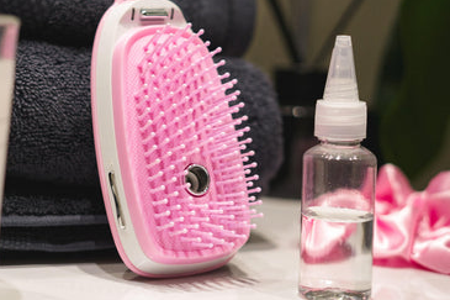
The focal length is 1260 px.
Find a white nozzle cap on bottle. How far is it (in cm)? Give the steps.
Location: (340, 99)
Opposite edges: (339, 141), (343, 36)
Size in pixels = √((343 - 339)² + (141 - 36)²) = 105 px
Actual size ≈ 4.6 cm
Depth = focal length · actual size / size in pixels = 1260 · 4.6 / 105 = 55.2 cm
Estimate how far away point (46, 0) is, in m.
0.59
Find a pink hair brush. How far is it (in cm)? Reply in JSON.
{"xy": [168, 141], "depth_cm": 55.8}
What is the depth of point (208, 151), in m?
0.58
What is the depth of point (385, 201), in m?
0.65
